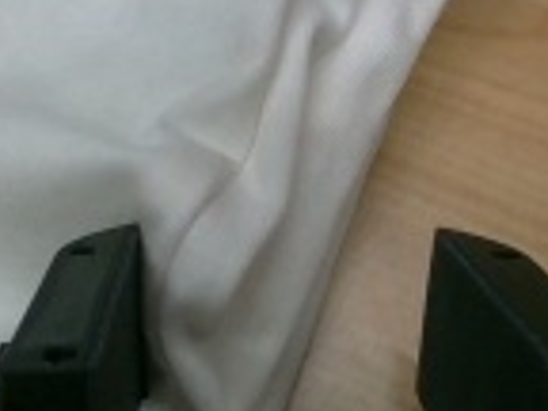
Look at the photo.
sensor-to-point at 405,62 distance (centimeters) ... 11.8
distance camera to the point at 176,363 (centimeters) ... 9.2
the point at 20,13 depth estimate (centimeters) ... 11.0
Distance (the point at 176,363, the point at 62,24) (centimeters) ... 4.8
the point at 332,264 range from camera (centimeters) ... 11.1
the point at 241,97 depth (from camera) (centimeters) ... 10.1
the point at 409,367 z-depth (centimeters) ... 11.6
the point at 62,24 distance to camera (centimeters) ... 10.9
